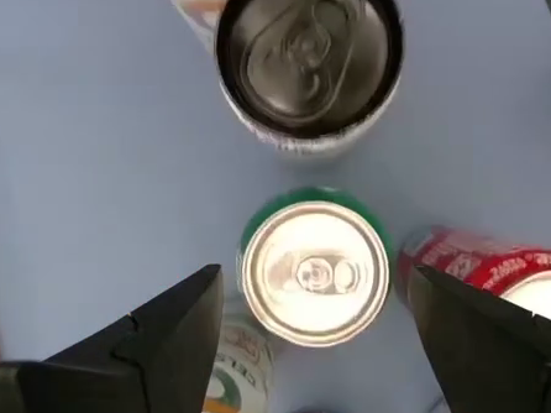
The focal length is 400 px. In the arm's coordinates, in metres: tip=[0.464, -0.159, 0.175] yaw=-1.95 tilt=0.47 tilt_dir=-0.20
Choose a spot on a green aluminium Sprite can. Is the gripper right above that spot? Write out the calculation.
Green aluminium Sprite can: pixel (313, 257)
Going straight down, the gripper lands at: (316, 277)
Error right in the picture ≈ -0.001 m
Error up in the picture ≈ 0.007 m
Picture right, in the arm's axes = (cos(yaw), sin(yaw)) = (cos(-1.95), sin(-1.95)) = (-0.370, -0.929)
Picture up, in the arm's axes = (-sin(yaw), cos(yaw)) = (0.929, -0.370)
Move = error right × picture right + error up × picture up = -0.001 × (-0.370, -0.929) + 0.007 × (0.929, -0.370) = (0.007, -0.002) m
New position = tip + move = (0.464, -0.159) + (0.007, -0.002) = (0.471, -0.161) m
Distance to move = √(0.007² + (-0.002)²) = 0.007 m
Lined up (within 0.02 m)? 0.007 < 0.02, so yes
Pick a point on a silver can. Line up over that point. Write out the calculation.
Silver can: pixel (309, 47)
Going straight down, the gripper lands at: (316, 277)
Error right in the picture ≈ -0.001 m
Error up in the picture ≈ 0.067 m
Picture right, in the arm's axes = (cos(yaw), sin(yaw)) = (cos(-1.95), sin(-1.95)) = (-0.370, -0.929)
Picture up, in the arm's axes = (-sin(yaw), cos(yaw)) = (0.929, -0.370)
Move = error right × picture right + error up × picture up = -0.001 × (-0.370, -0.929) + 0.067 × (0.929, -0.370) = (0.063, -0.024) m
New position = tip + move = (0.464, -0.159) + (0.063, -0.024) = (0.527, -0.183) m
Distance to move = √(0.063² + (-0.024)²) = 0.067 m
Lined up before moving (within 0.02 m)? 0.067 ≥ 0.02, so no
